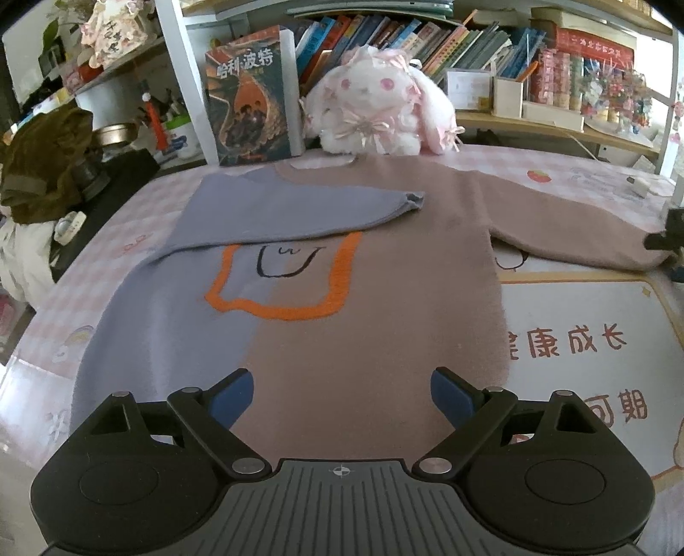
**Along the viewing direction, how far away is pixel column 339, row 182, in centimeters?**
~39.5 centimeters

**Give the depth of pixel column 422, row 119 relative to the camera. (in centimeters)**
~39.2 centimeters

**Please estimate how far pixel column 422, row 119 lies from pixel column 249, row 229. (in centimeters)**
~28.3 centimeters

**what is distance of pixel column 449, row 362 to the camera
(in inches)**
~7.9 inches

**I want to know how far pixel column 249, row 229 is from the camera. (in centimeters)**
~34.0 centimeters

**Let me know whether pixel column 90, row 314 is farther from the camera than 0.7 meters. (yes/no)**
No

